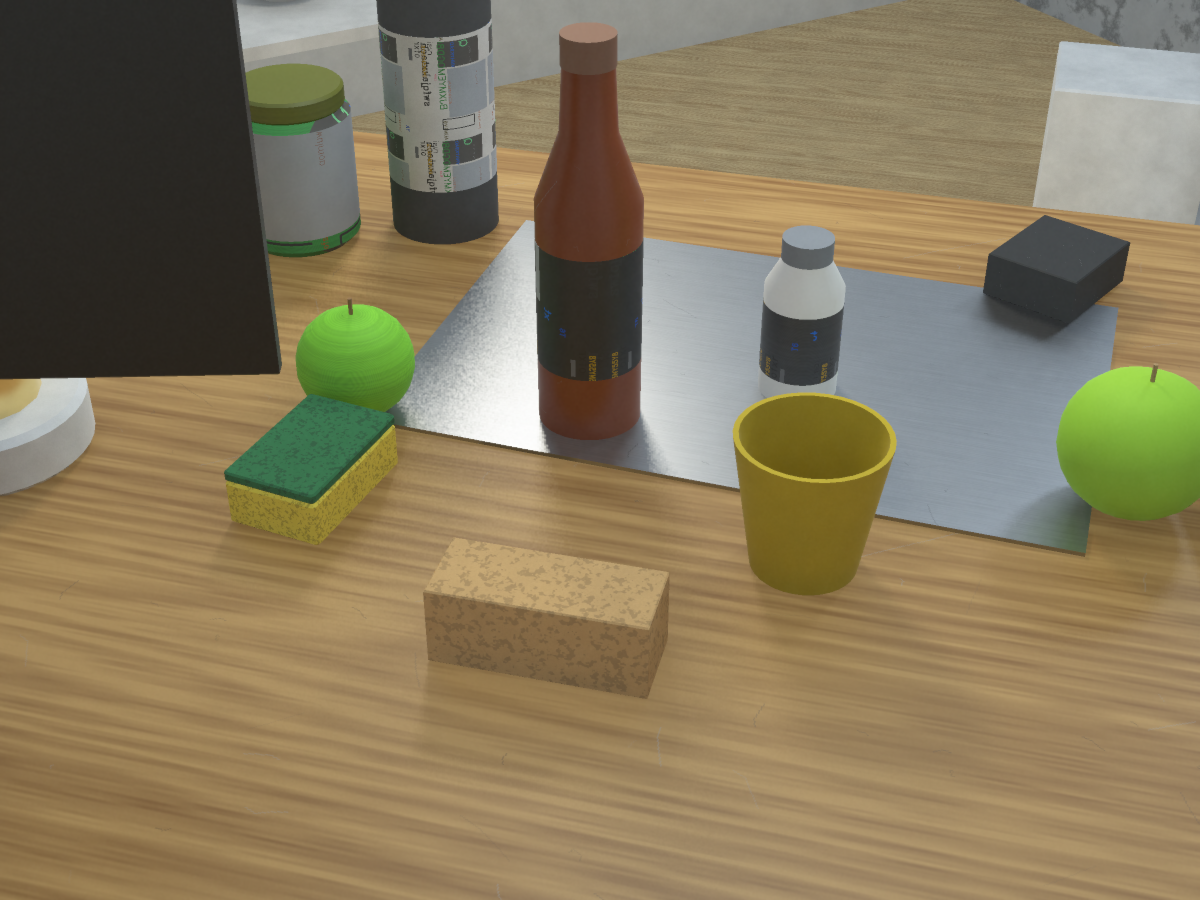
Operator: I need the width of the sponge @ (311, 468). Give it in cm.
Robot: 6.4 cm or so.
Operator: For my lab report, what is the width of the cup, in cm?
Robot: About 7.1 cm across.
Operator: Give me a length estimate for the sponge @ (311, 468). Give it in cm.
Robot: close to 9.3 cm
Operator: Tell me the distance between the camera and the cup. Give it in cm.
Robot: 79.3 cm or so.
